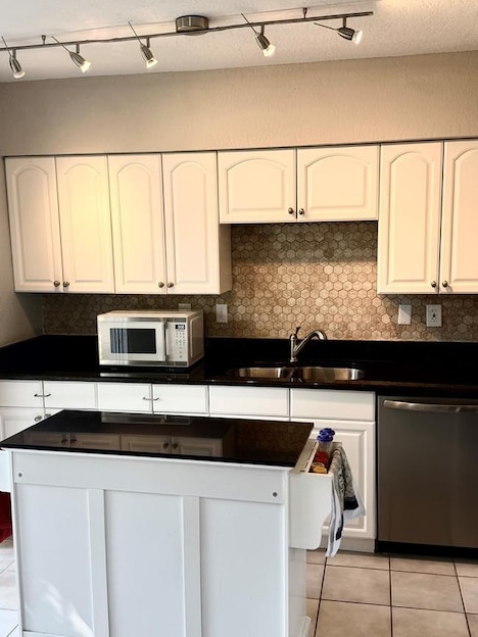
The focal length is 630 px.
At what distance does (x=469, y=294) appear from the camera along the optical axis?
3473mm

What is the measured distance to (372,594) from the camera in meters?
2.91

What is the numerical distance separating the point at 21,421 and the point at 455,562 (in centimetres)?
247

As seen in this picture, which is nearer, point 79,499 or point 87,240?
point 79,499

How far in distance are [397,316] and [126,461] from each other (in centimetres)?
211

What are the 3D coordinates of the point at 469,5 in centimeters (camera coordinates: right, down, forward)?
(93, -127, 255)

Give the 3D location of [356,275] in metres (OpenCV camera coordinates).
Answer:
(0.71, -0.26, 3.75)

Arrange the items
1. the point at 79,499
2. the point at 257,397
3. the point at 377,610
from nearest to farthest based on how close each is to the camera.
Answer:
the point at 79,499 < the point at 377,610 < the point at 257,397

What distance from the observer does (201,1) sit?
2.48 m

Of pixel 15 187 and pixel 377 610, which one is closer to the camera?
pixel 377 610

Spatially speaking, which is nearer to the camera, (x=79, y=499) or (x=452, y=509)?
(x=79, y=499)

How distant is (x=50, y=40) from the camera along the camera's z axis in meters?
2.95

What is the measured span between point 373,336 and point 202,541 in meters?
1.98

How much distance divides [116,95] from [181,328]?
137 centimetres

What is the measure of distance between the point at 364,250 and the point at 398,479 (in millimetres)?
1345

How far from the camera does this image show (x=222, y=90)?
11.3 feet

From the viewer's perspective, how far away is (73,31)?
111 inches

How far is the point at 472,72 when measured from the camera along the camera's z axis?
3155 millimetres

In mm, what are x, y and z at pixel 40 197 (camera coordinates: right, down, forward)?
(-1179, -718, 3757)

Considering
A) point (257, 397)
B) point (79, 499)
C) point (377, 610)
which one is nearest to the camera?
point (79, 499)

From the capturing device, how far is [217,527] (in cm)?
213

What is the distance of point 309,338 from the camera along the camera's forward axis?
144 inches

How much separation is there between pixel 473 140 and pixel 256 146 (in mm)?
1128
